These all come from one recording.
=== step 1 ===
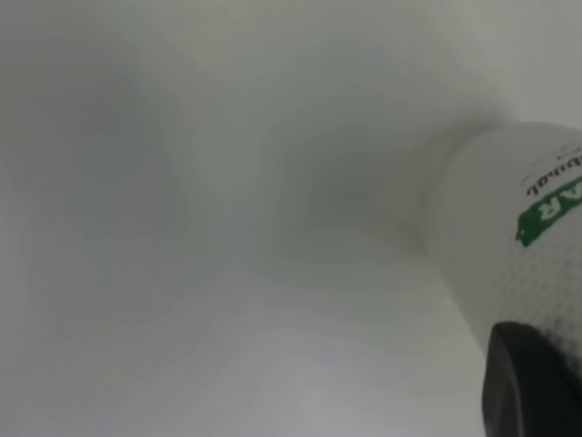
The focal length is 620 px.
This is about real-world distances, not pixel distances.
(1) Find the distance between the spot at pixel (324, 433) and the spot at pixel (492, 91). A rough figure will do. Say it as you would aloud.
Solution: One hundred forty-three millimetres.
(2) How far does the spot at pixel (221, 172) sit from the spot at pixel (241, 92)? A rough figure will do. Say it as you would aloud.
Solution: Twenty-seven millimetres.
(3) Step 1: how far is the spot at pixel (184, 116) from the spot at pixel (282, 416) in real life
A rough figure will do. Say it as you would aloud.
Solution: One hundred thirteen millimetres.
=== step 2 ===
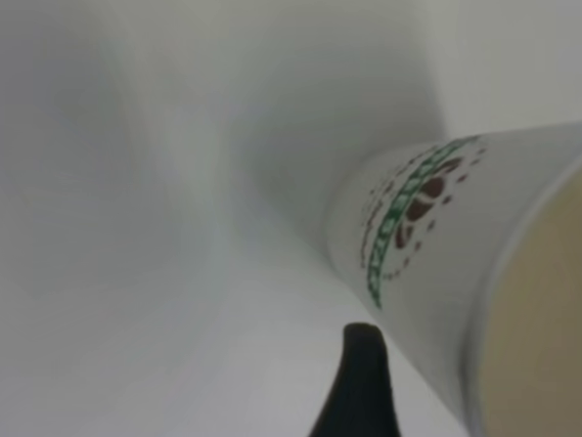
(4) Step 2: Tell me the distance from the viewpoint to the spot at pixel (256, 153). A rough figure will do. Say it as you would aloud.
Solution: Two hundred thirty-seven millimetres.
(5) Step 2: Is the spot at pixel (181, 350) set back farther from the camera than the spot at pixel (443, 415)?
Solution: No.
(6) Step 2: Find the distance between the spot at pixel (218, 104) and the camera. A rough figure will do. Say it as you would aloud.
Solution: Two hundred twenty-nine millimetres.
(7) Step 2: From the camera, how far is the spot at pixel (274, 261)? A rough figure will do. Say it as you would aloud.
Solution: Two hundred forty-six millimetres.
